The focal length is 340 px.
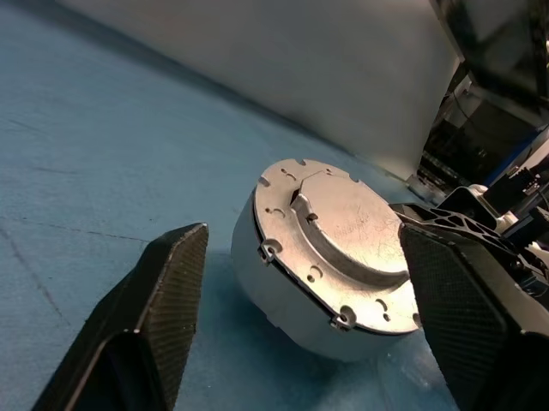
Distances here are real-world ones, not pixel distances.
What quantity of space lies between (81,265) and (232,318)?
2.76 inches

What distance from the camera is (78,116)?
0.235m

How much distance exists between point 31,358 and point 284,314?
0.082m

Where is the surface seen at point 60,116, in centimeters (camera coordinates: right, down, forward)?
(-14.2, -6.1, 22.3)

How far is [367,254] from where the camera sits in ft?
0.442

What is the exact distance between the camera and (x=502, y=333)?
0.060 m

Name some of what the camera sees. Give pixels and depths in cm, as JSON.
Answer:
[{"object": "lid", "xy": [339, 243], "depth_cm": 13.1}]

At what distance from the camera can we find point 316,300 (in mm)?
120

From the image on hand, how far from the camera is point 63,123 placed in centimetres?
21.8

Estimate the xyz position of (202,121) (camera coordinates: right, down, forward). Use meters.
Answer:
(-0.082, -0.100, 0.384)

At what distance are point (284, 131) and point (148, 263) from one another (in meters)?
0.536

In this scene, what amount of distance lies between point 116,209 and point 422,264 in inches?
6.01

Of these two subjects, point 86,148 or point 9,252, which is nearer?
point 9,252

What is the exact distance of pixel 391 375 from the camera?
0.192 meters

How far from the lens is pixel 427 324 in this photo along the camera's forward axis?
90mm

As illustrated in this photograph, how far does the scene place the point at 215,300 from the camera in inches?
6.47

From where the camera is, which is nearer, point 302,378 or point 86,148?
point 302,378

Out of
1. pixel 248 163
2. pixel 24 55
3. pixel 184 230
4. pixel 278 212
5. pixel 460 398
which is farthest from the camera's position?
pixel 248 163
